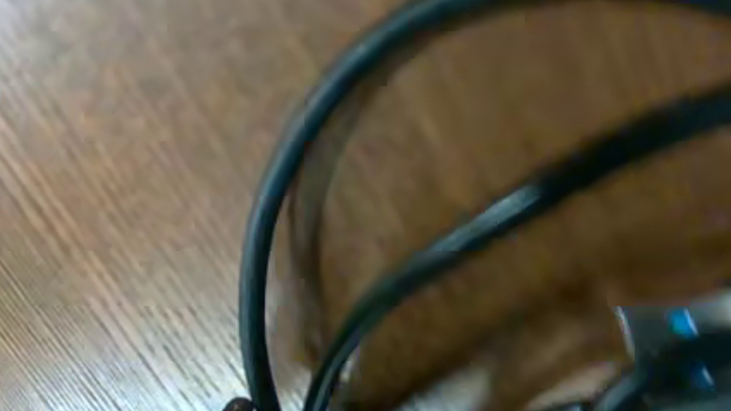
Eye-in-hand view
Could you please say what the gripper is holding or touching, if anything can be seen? No gripper is clearly visible
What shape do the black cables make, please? Curved arcs
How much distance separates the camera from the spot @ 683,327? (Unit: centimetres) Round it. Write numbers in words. Eight centimetres.
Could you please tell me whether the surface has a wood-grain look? Yes, the surface has a brown wood-grain look.
